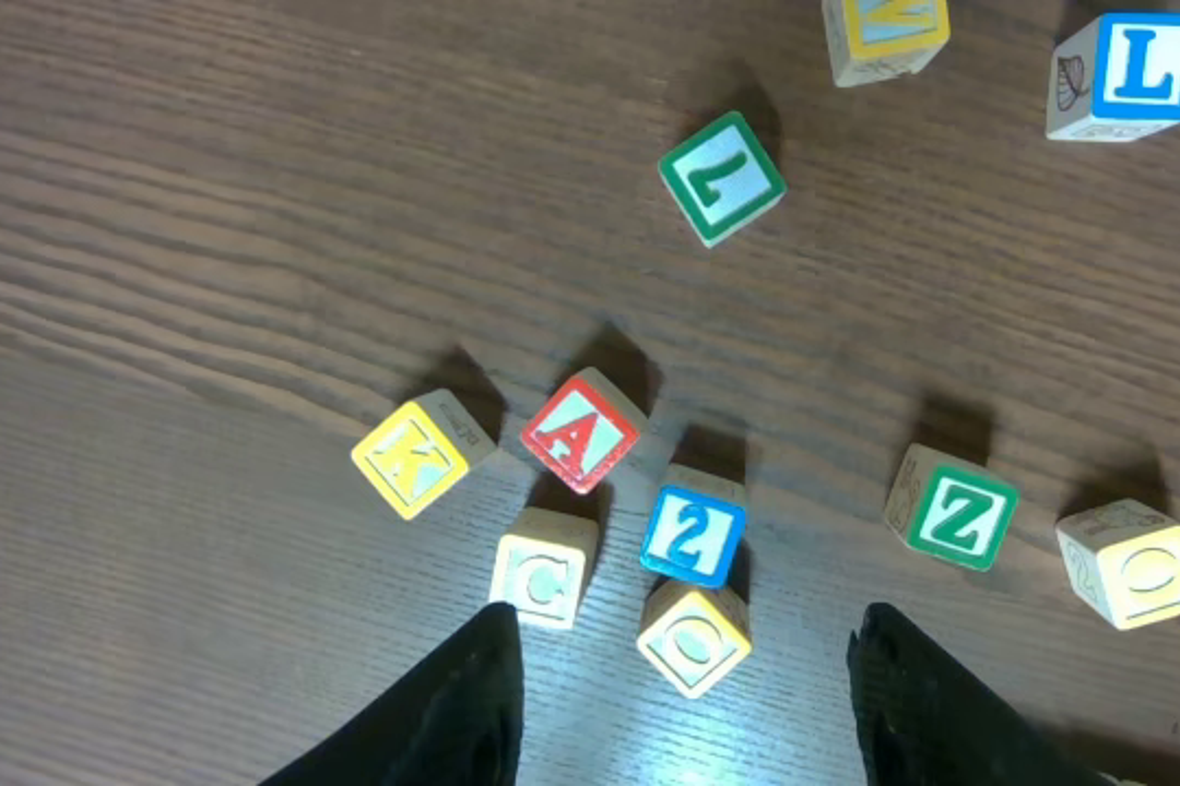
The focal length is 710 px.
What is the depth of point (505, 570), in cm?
23.8
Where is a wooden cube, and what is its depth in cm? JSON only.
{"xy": [1124, 544], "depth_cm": 22.8}
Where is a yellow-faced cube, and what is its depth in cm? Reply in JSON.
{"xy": [547, 549], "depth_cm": 23.6}
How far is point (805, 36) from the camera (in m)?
0.239
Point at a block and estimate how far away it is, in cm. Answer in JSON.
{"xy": [1124, 73], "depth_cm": 20.8}
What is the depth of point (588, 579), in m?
0.259
